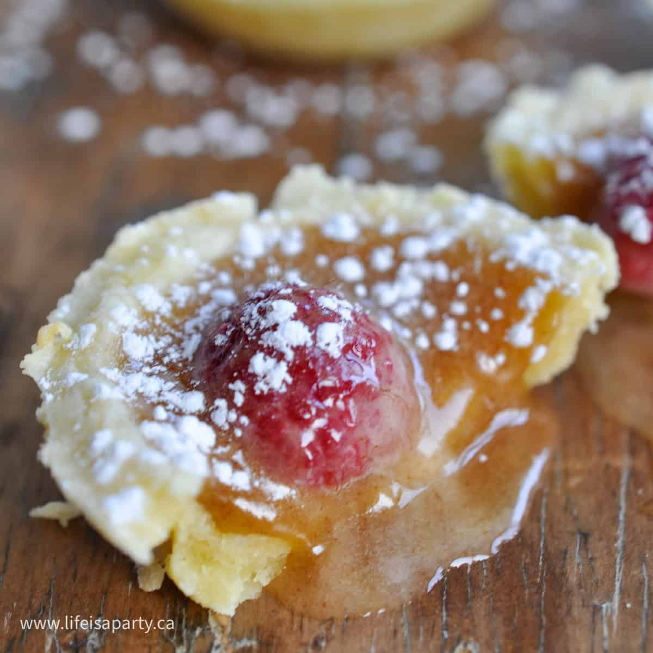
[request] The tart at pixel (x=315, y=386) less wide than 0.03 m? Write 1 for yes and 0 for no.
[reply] 0
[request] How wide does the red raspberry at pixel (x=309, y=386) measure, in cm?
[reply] Approximately 2.0 cm.
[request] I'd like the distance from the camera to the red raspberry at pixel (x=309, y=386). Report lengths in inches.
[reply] Approximately 4.0 in.
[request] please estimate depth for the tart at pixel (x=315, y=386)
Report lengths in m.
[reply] Approximately 0.102 m.
